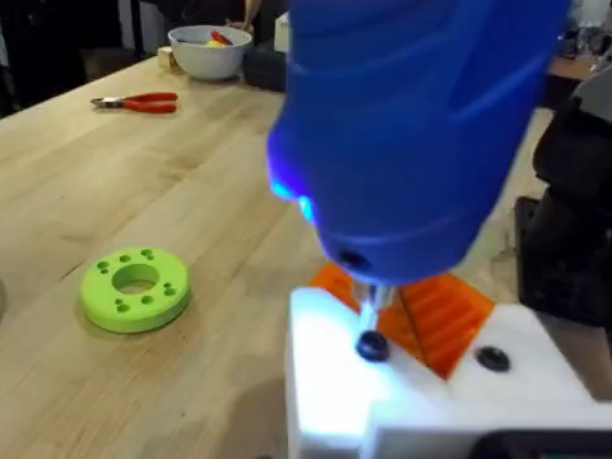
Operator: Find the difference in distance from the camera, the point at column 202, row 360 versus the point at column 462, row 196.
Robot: Something like 24.1cm.
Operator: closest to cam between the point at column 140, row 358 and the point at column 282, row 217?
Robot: The point at column 140, row 358, it seems.
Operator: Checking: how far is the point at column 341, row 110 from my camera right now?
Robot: 9.3cm.
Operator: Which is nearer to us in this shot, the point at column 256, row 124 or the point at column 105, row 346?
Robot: Should be the point at column 105, row 346.
